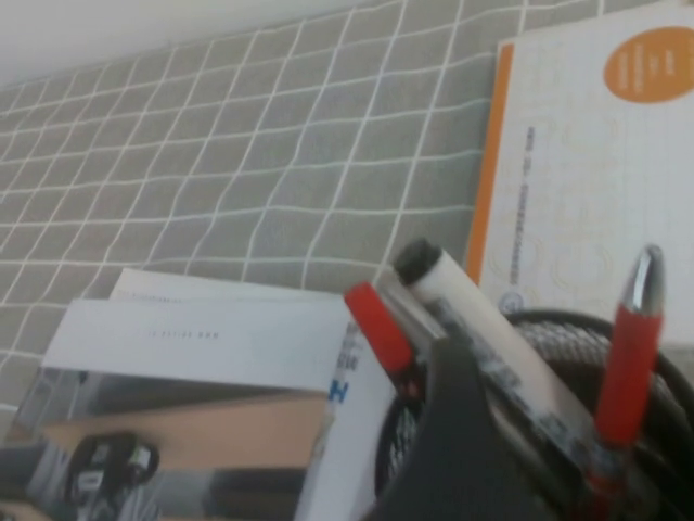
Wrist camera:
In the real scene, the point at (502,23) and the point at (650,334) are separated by 32 cm, point to point.
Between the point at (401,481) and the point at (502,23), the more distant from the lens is the point at (502,23).
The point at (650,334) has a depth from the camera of 17 cm.
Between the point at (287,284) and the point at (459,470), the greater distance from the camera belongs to the point at (287,284).
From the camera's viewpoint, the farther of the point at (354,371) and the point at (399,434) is the point at (354,371).
